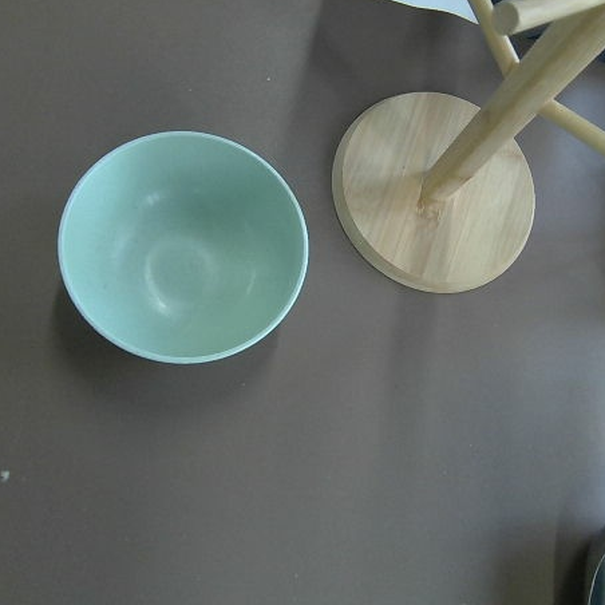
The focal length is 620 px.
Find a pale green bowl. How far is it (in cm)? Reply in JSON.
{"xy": [184, 237], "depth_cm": 38.7}
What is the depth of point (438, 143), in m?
0.444
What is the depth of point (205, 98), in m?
0.427
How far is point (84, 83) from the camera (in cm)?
41.2
